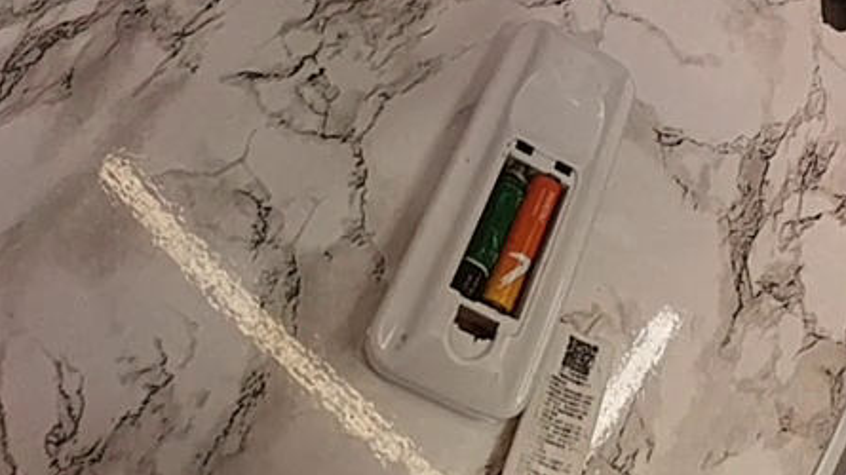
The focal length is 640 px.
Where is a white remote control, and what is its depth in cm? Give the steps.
Pixel: (552, 120)
Opposite edges: (437, 187), (580, 255)
Size in pixels = √((580 - 437)² + (255 - 187)²) = 158 px
Physical size ≈ 4.7 cm
Depth = focal length · physical size / size in pixels = 640 · 4.7 / 158 = 19.0 cm
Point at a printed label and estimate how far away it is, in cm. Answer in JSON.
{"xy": [559, 415], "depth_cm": 19.0}
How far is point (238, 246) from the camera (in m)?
0.18
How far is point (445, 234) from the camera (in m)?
0.18
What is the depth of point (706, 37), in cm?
25.9
